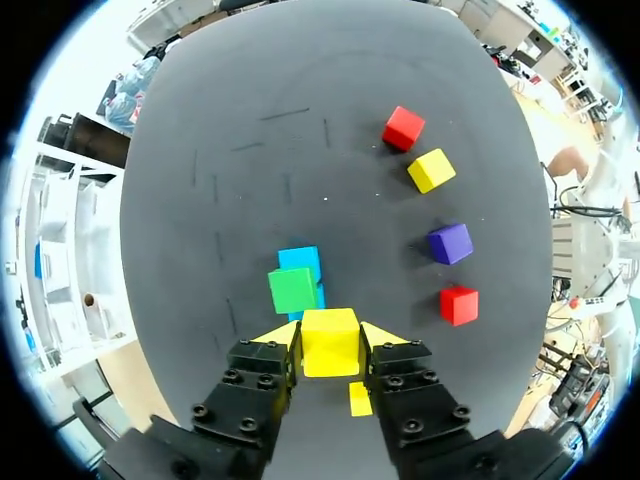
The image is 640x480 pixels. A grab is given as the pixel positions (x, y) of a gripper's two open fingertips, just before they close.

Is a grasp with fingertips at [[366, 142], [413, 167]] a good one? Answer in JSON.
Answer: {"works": false, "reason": "slips"}

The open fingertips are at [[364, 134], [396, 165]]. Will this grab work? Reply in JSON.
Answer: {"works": false, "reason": "slips"}

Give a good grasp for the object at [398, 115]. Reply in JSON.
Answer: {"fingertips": [[377, 122], [422, 146]]}

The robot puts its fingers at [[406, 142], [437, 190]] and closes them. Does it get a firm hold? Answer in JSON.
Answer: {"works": false, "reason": "blocked"}

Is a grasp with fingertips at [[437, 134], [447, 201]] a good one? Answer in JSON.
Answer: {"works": false, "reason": "slips"}

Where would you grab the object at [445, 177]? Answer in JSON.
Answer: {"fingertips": [[430, 141], [439, 210]]}

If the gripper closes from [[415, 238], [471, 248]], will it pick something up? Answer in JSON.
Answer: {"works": true}

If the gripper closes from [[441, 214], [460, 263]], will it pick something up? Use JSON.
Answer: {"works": true}

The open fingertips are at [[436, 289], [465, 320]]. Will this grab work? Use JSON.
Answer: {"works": true}

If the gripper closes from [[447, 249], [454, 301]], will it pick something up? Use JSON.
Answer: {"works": false, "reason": "finger_hits_object"}

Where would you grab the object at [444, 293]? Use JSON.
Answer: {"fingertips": [[451, 334], [454, 268]]}

